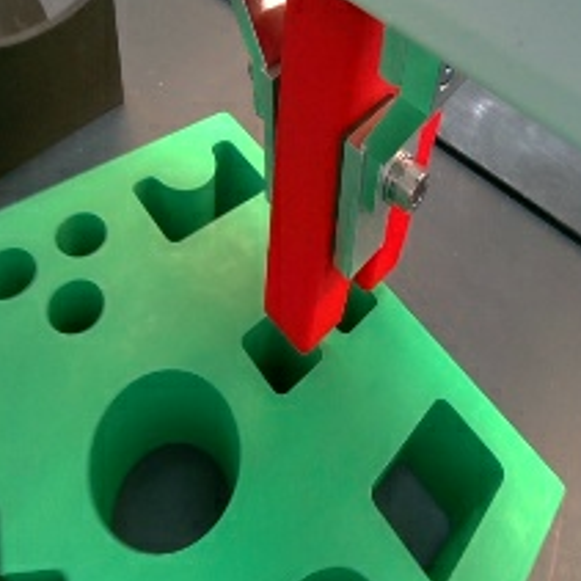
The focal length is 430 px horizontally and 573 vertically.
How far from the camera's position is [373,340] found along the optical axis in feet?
0.638

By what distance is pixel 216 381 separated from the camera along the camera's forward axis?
0.171 meters

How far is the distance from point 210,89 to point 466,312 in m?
0.240

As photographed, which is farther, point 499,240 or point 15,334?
point 499,240

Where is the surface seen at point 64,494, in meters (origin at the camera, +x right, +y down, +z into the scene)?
(-0.074, 0.050, 0.141)

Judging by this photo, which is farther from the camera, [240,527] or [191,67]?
[191,67]

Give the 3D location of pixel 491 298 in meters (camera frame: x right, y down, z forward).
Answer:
(0.138, 0.004, 0.293)

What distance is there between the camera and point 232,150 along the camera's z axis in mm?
249

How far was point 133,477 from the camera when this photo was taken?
194 millimetres

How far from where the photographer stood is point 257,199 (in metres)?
0.227

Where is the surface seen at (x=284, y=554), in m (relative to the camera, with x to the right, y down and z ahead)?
(-0.002, 0.067, 0.143)

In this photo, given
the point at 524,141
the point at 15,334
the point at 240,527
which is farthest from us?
the point at 524,141

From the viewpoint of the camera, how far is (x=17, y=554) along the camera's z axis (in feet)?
0.426

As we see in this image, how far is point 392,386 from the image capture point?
0.603ft

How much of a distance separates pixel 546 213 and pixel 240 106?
257 millimetres

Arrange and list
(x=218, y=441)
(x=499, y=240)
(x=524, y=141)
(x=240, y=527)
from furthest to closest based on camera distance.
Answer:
(x=524, y=141) → (x=499, y=240) → (x=218, y=441) → (x=240, y=527)

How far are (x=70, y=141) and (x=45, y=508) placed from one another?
0.731 feet

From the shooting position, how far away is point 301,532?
0.147 meters

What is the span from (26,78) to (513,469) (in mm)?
307

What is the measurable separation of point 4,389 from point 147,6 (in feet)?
1.124

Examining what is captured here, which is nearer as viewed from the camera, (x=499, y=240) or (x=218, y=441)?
(x=218, y=441)

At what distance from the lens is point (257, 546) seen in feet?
0.468

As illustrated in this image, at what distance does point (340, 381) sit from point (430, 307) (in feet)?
0.405
